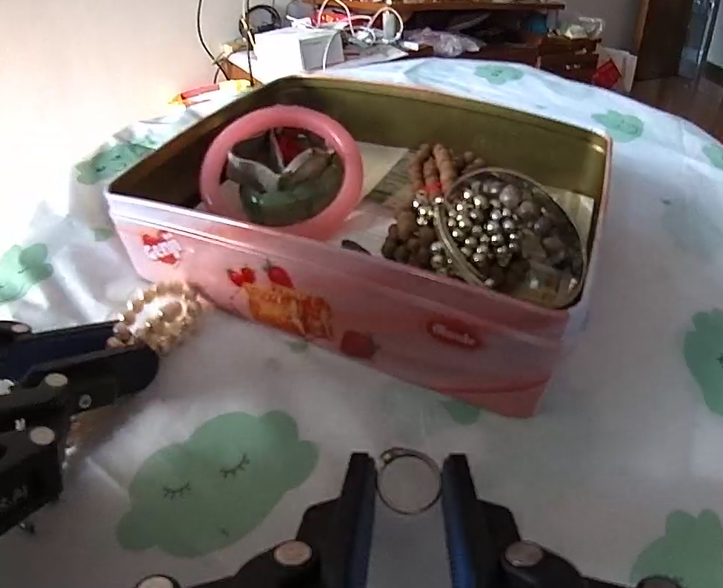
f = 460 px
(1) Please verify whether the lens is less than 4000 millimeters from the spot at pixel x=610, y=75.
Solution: Yes.
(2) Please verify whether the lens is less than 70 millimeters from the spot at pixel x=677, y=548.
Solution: No.
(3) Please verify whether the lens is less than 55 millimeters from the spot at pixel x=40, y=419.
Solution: No.
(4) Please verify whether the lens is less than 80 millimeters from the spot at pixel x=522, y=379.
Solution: No.
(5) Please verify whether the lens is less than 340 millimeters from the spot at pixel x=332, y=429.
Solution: Yes.
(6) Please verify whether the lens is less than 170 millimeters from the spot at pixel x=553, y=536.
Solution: Yes.
